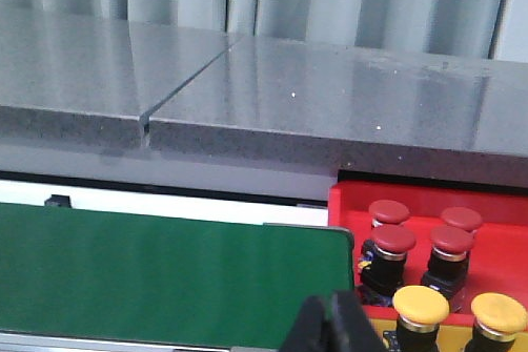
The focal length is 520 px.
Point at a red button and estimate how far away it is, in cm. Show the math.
Pixel: (393, 239)
Edges: (372, 239), (414, 239)
Apparent size = 414 - 372 = 42 px
Actual size ≈ 3.5 cm
Depth = focal length * actual size / apparent size = 520 * 3.5 / 42 = 43.3 cm
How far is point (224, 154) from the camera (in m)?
0.596
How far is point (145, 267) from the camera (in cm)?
37.3
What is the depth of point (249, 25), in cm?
115.5
